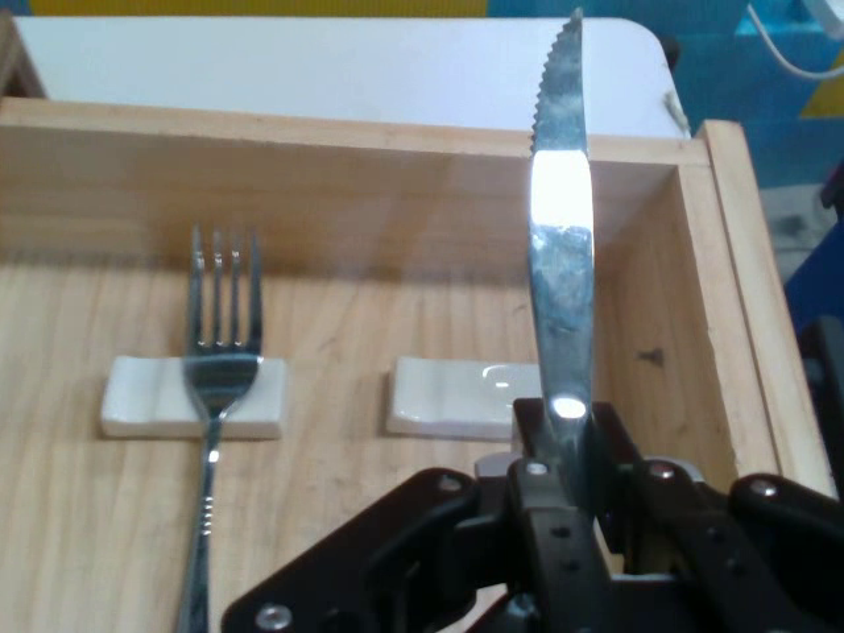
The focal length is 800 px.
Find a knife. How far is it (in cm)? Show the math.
Location: (561, 178)
Edges: (529, 260), (592, 258)
Apparent size = √((592 − 529)² + (260 − 258)²) = 63 px
Actual size ≈ 1.5 cm
Distance from the camera = focal length × actual size / apparent size = 800 × 1.5 / 63 = 19.0 cm
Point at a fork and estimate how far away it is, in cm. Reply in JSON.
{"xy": [218, 368], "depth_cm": 34.0}
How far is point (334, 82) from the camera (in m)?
0.51
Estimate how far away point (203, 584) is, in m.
0.31
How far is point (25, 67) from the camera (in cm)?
36.3
